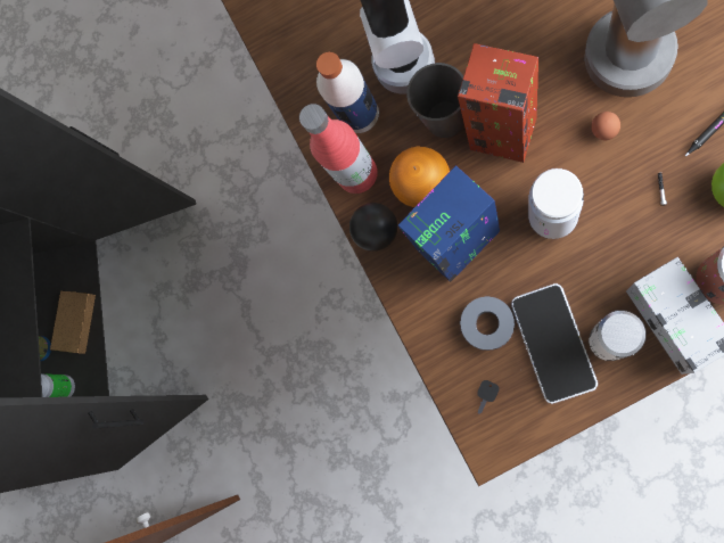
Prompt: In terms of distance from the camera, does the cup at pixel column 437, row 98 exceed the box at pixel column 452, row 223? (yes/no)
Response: Yes.

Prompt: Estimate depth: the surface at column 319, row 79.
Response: Approx. 38.1 inches.

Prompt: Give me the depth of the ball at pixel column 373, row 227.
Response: Approx. 39.2 inches.

